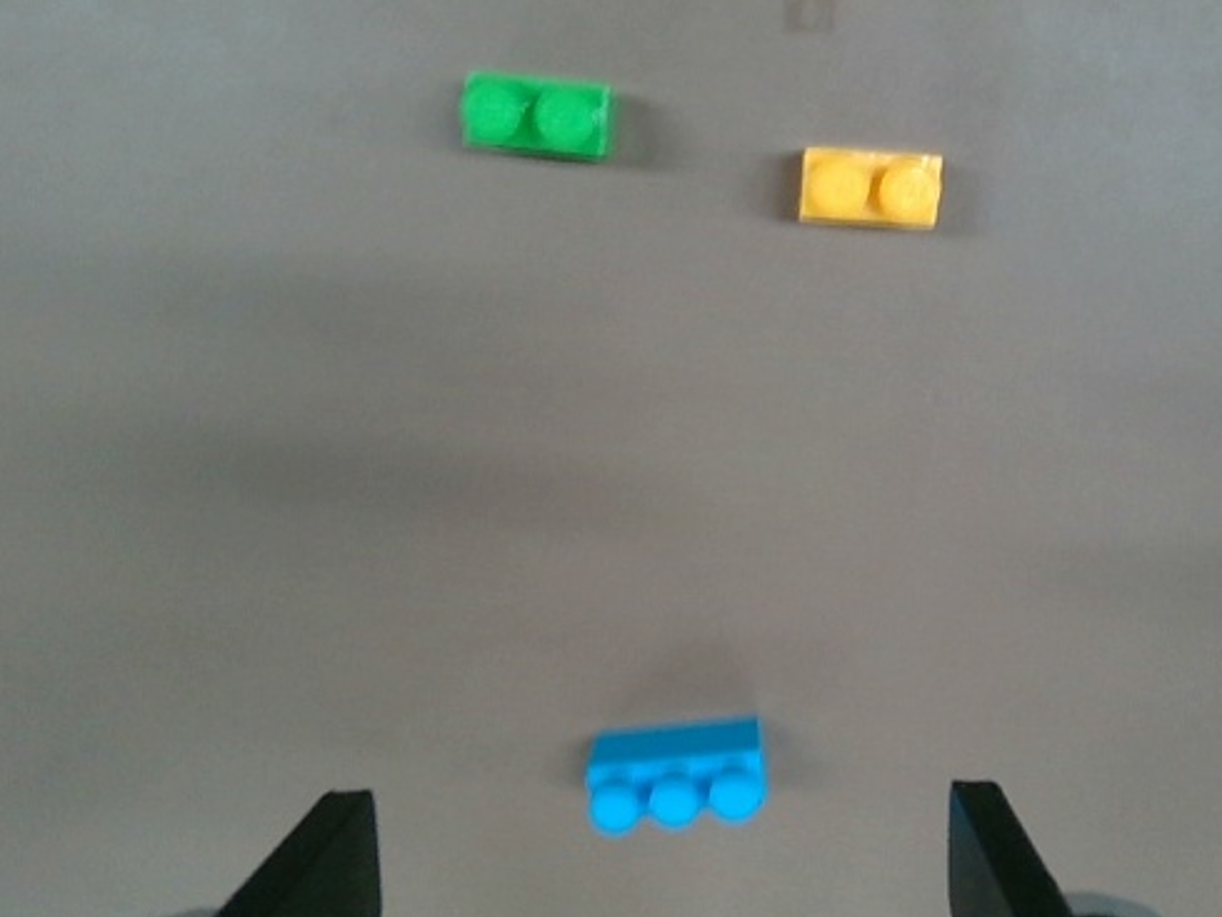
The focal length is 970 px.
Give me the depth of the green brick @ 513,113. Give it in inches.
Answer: I'd say 16.6 in.
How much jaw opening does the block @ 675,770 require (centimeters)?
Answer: 5.7 cm wide.
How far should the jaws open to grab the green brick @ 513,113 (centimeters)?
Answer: That'd be about 3.3 cm.
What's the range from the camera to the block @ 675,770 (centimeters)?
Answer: 51.7 cm, roughly.
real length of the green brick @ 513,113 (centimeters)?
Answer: Roughly 6.5 cm.
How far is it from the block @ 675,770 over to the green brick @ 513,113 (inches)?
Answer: roughly 13.4 in
